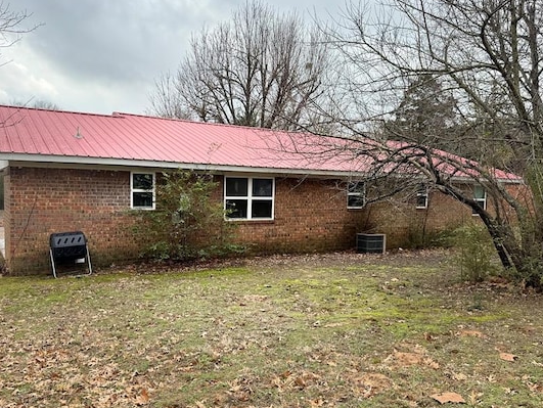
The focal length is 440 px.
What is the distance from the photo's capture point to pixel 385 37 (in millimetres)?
7610

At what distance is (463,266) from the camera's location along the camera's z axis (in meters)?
8.22

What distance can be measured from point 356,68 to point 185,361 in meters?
5.96

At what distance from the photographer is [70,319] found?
6.00 meters

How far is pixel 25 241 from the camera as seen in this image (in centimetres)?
901

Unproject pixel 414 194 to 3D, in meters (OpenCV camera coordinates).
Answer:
(2.79, -0.18, 8.66)

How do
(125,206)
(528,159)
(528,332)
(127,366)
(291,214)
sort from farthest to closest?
(291,214), (125,206), (528,159), (528,332), (127,366)

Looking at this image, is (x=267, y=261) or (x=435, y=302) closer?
(x=435, y=302)

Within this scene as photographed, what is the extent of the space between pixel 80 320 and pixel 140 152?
5.11m

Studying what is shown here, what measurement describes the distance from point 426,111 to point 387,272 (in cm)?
381

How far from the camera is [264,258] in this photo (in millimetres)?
11719

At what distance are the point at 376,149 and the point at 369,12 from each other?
7.66 feet

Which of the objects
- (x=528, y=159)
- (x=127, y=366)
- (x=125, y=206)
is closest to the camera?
(x=127, y=366)

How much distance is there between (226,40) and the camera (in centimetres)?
2423

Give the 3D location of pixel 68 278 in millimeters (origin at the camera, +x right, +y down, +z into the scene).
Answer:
(-4146, 1521, 8787)

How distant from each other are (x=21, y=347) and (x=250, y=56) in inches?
858

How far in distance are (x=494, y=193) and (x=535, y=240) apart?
1006 millimetres

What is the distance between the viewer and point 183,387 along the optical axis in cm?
393

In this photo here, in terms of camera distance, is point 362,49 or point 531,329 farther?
point 362,49

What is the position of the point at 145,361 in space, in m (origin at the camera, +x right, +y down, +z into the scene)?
(-1.31, 1.64, 4.49)

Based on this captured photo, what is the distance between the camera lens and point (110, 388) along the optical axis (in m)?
3.90

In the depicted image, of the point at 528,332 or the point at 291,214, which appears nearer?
the point at 528,332

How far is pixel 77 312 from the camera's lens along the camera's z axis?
6372mm
